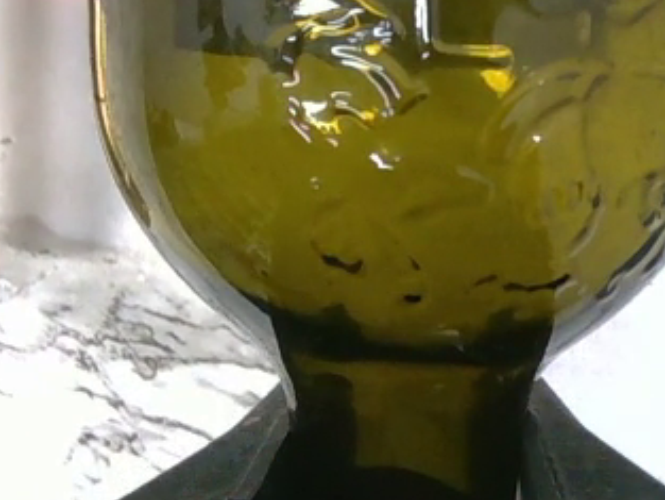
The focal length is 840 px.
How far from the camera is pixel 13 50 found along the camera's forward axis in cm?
18.3

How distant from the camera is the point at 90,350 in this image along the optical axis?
0.648 feet

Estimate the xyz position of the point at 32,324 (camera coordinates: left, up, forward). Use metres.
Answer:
(0.066, -0.017, 0.198)

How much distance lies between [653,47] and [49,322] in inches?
6.29

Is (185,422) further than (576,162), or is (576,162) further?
(185,422)

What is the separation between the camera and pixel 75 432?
203mm

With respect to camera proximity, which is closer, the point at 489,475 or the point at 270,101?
the point at 270,101

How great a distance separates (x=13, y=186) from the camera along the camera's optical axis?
0.190m

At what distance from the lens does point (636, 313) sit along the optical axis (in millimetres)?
178

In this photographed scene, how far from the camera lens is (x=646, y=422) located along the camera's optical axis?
18.4 cm

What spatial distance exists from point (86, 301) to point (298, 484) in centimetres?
10.7

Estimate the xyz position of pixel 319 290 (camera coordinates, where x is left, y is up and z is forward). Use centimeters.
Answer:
(0.1, -0.4, 7.8)

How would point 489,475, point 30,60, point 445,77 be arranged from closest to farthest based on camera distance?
point 445,77, point 489,475, point 30,60

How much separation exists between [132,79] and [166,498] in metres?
0.042

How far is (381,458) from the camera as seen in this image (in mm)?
90

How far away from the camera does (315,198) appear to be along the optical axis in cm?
7.4

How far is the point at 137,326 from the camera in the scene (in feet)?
0.638

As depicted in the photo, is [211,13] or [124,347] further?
[124,347]

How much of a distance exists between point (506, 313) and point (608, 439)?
124 millimetres

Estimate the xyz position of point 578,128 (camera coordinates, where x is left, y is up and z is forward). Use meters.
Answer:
(-0.021, 0.011, 0.070)

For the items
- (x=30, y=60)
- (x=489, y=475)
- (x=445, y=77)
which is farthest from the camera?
(x=30, y=60)

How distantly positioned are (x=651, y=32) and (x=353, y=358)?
4.1 cm
